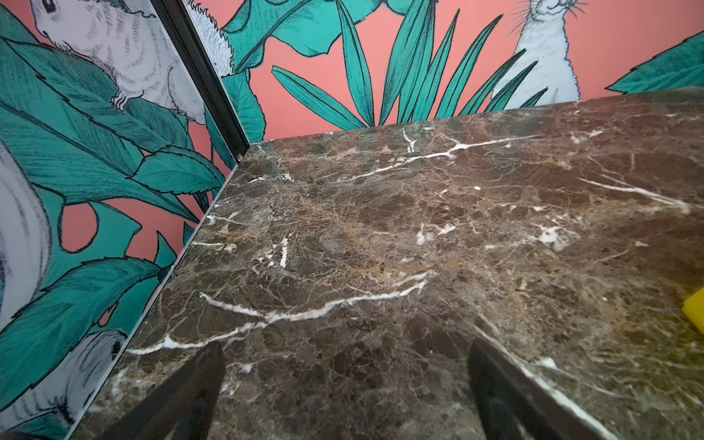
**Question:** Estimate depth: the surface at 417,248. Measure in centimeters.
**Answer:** 24.6 cm

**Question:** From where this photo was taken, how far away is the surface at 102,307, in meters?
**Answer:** 0.259 m

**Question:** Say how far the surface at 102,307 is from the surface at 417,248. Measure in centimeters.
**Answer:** 33.2 cm

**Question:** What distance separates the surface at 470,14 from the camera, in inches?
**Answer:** 13.6 in

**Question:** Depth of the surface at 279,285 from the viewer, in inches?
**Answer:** 9.6 in

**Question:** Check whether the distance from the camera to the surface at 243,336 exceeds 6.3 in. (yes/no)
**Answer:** Yes

